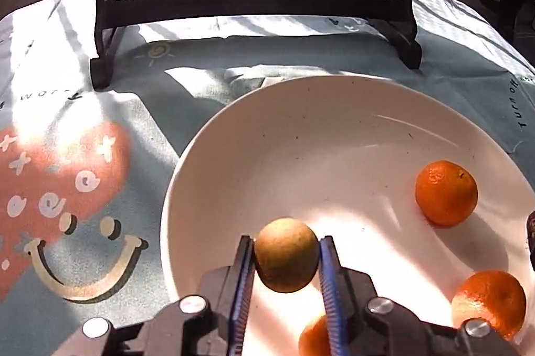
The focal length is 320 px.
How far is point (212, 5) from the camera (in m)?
0.306
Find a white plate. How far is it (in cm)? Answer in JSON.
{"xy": [233, 150], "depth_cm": 20.1}
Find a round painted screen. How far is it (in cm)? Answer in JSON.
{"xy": [254, 8], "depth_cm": 32.2}
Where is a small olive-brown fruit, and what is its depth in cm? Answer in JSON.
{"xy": [286, 261], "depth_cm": 10.6}
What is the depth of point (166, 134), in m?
0.224
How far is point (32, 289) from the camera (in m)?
0.133
